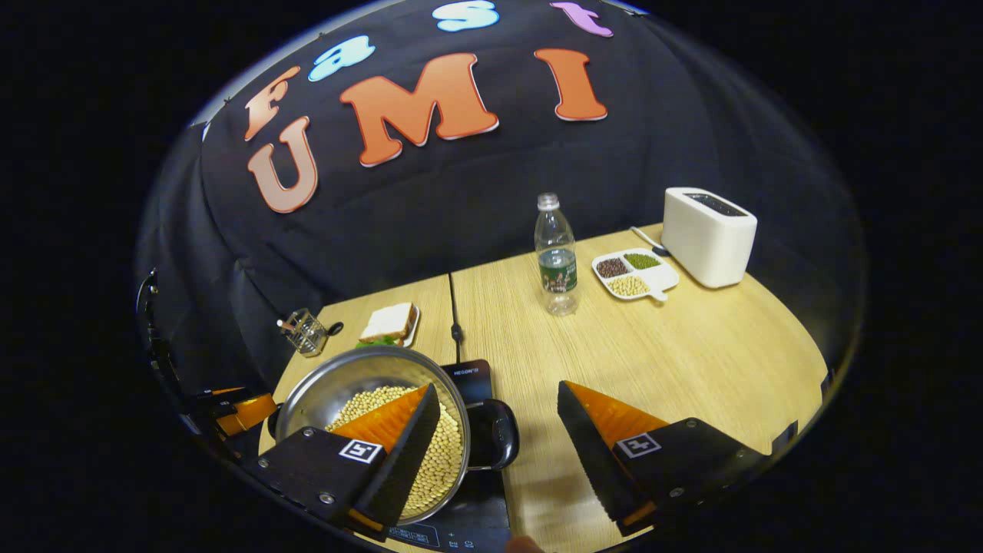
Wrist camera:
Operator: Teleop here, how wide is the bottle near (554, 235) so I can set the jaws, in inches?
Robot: 2.4in or so.
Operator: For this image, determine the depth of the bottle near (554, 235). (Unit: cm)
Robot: The camera is 34.3cm from the bottle near (554, 235).
